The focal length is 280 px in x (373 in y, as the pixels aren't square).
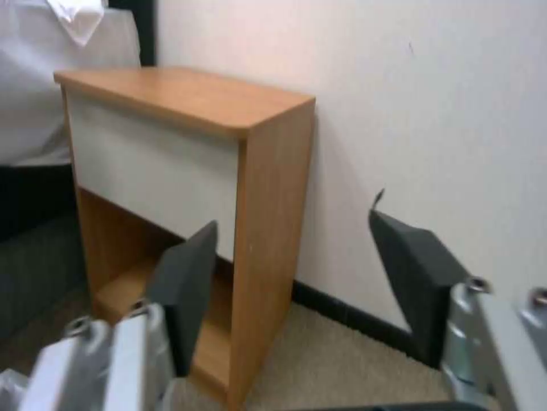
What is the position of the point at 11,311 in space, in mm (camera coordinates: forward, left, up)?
(607, 583, -176)

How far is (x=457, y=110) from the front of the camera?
1.786 feet

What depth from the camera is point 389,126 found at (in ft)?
1.97

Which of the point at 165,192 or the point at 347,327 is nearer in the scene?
the point at 165,192

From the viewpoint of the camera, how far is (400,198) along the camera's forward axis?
0.63 metres

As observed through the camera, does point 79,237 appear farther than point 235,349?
Yes

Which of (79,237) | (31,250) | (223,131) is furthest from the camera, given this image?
(79,237)

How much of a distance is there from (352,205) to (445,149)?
21.6 centimetres

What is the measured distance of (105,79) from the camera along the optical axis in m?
0.50

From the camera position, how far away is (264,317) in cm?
59.9

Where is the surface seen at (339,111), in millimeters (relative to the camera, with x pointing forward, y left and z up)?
(635, -150, 162)

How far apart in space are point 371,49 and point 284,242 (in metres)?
0.36

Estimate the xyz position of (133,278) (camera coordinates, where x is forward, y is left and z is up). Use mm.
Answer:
(693, 355, -136)

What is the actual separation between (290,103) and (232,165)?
0.653 feet

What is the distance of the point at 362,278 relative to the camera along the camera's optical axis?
72.2cm

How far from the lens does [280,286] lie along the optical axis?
0.68 meters

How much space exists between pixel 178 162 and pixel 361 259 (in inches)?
19.33

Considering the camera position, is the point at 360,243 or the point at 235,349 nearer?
the point at 235,349

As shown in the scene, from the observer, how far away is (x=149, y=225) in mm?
753

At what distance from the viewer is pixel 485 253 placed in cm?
59.1

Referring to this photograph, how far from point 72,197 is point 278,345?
0.56 m

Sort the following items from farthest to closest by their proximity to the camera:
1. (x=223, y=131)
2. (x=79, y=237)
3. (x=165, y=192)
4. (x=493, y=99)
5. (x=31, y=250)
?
(x=79, y=237)
(x=31, y=250)
(x=493, y=99)
(x=165, y=192)
(x=223, y=131)

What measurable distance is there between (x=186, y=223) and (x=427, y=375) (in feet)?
2.11
